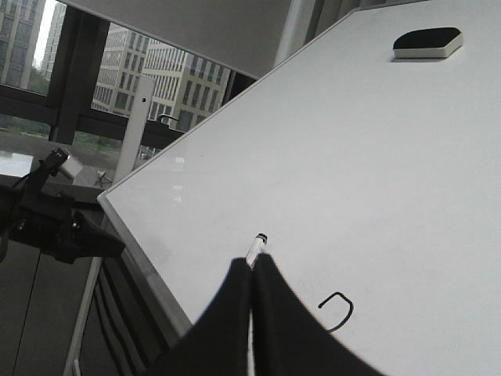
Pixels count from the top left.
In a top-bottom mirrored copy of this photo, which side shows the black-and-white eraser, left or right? right
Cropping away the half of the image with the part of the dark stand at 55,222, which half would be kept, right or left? right
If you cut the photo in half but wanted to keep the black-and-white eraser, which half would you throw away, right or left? left
